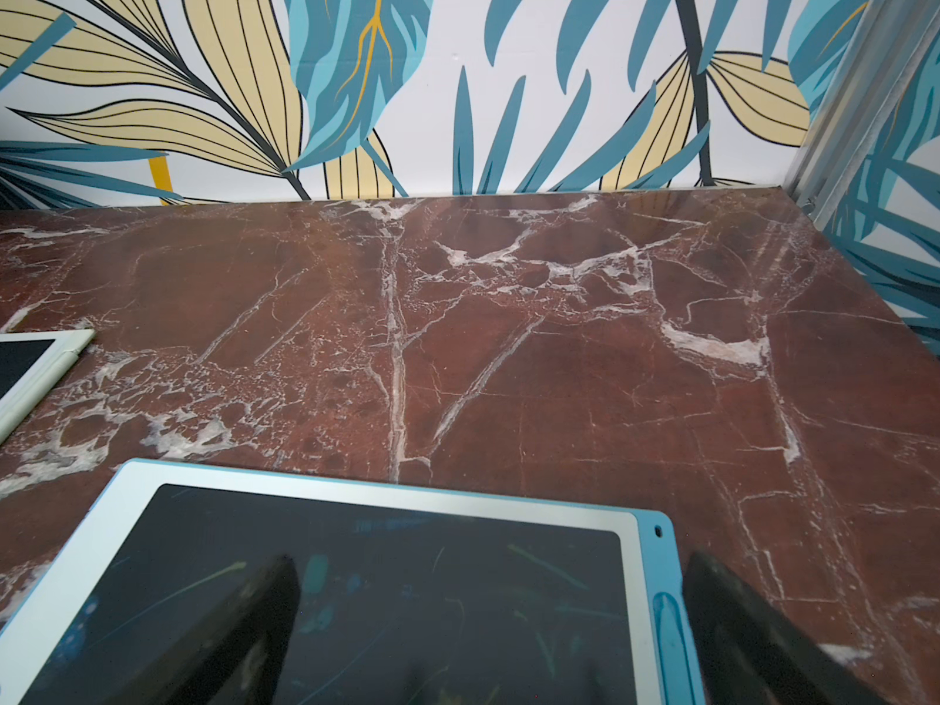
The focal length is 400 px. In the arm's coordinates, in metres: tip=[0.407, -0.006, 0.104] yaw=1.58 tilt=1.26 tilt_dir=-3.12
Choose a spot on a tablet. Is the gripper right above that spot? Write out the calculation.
Tablet: at (499, 606)
Where the gripper would land: (497, 653)
Error right in the picture: about 0.001 m
Error up in the picture: about 0.015 m
Picture right, in the arm's axes = (cos(yaw), sin(yaw)) = (cos(1.58), sin(1.58)) = (-0.009, 1.000)
Picture up, in the arm's axes = (-sin(yaw), cos(yaw)) = (-1.000, -0.009)
Move = error right * picture right + error up * picture up = 0.001 * (-0.009, 1.000) + 0.015 * (-1.000, -0.009) = (-0.015, 0.001) m
Goal = tip + move = (0.407, -0.006) + (-0.015, 0.001) = (0.392, -0.005) m
Distance to move = sqrt((-0.015)^2 + 0.001^2) = 0.015 m
Lined up (within 0.02 m)? 0.015 < 0.02, so yes
